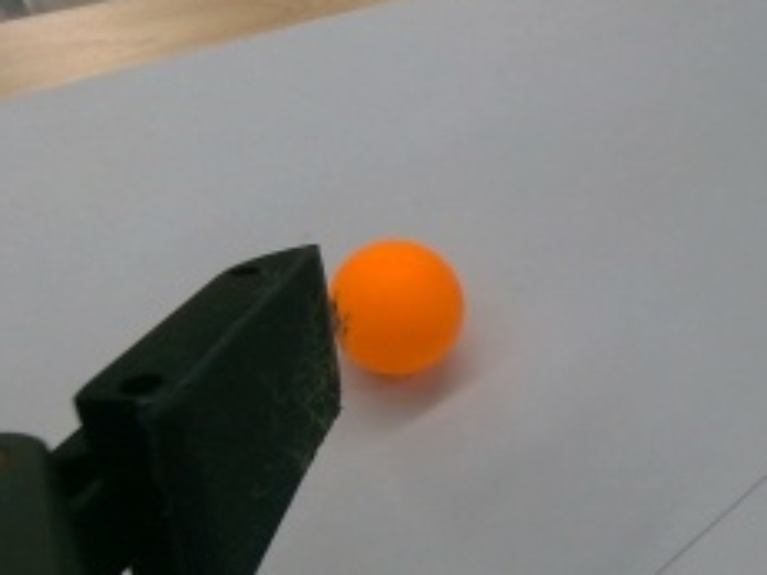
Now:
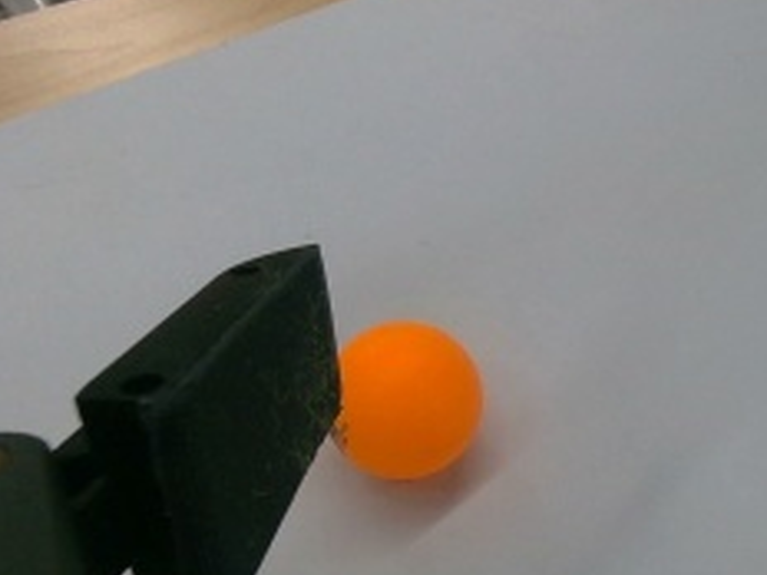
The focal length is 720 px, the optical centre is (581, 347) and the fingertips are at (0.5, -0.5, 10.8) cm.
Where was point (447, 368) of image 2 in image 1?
[434, 281]
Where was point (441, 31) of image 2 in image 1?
[440, 38]
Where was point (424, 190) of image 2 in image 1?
[416, 160]
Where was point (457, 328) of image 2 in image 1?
[444, 250]
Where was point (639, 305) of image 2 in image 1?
[606, 259]
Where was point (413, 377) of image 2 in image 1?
[403, 287]
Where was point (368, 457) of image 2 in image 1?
[362, 352]
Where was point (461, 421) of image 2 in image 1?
[445, 326]
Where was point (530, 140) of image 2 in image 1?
[516, 126]
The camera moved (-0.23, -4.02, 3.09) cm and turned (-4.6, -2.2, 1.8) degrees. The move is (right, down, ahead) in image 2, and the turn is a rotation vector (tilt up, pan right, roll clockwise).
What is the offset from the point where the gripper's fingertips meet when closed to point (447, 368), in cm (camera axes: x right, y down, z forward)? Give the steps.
In image 1: (434, 281)
Lens distortion: small
Corrected for the turn = (434, 281) rotated by (4.6, 2.2, -1.8) degrees = (458, 227)
Parallax in y = 227 - 368 = -141 px
Pixels from centre = 227 - 347 = -120 px
Depth = (focal length * move down - pixels from centre * move ahead) / parallax = (720 * (-4.02) - (-120) * 3.09) / (-141) = (-2894.4 - (-370.8)) / (-141) = -2523.6 / (-141) = 17.9 cm
Right of the camera = (x - centre x) * depth / focal length = (447 - 581) * 17.9 / 720 = -3.3 cm
Down from the camera = (y - centre y) * depth / focal length = (368 - 347) * 17.9 / 720 = 0.5 cm
From the fingertips = (right, down, depth) - fingertips = (-3.3, 0.5, 17.9) - (0.5, -0.5, 10.8) = (-3.8, 1.0, 7.1) cm
Between the fingers? no
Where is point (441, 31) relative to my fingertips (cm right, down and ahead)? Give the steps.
In image 1: (440, 38)
Lens distortion: small
Corrected for the turn = (440, 38) rotated by (4.6, 2.2, -1.8) degrees = (453, -26)
Parallax in y = -26 - 31 = -57 px
Pixels from centre = -26 - 347 = -373 px
Depth = (focal length * move down - pixels from centre * move ahead) / parallax = (720 * (-4.02) - (-373) * 3.09) / (-57) = (-2894.4 - (-1152.57)) / (-57) = -1741.83 / (-57) = 30.6 cm
Right of the camera = (x - centre x) * depth / focal length = (441 - 581) * 30.6 / 720 = -6.0 cm
Down from the camera = (y - centre y) * depth / focal length = (31 - 347) * 30.6 / 720 = -13.4 cm
From the fingertips = (right, down, depth) - fingertips = (-6.0, -13.4, 30.6) - (0.5, -0.5, 10.8) = (-6.5, -12.9, 19.8) cm
Between the fingers? no
